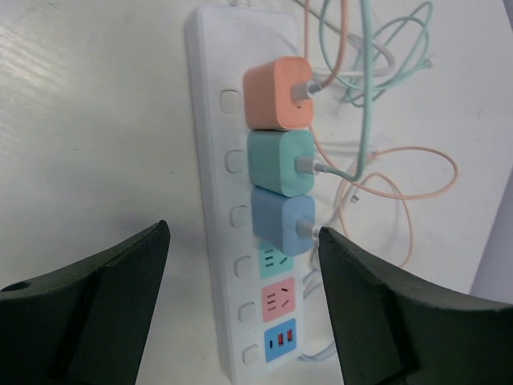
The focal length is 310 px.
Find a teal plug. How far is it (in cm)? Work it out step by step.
Location: (273, 150)
Edge pixels: (281, 131), (281, 193)
Size in pixels = 193 - 131 = 62 px
True size ≈ 3.9 cm
Depth = focal length · true size / size in pixels = 310 · 3.9 / 62 = 19.5 cm
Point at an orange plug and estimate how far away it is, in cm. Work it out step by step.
Location: (271, 108)
Edge pixels: (277, 59), (279, 128)
Size in pixels = √((279 - 277)² + (128 - 59)²) = 69 px
True size ≈ 4.0 cm
Depth = focal length · true size / size in pixels = 310 · 4.0 / 69 = 18.0 cm
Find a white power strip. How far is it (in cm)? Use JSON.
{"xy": [230, 40], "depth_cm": 20.8}
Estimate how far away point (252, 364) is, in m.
0.273
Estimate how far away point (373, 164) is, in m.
0.377
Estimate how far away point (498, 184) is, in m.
0.638
